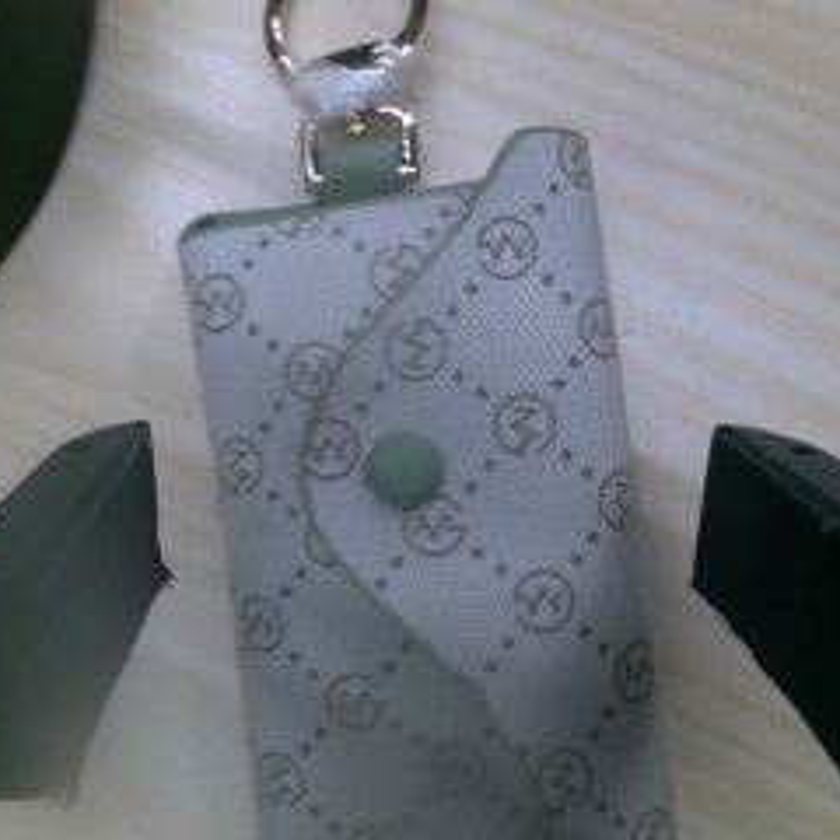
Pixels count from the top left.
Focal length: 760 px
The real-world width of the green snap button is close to 1.0 centimeters.
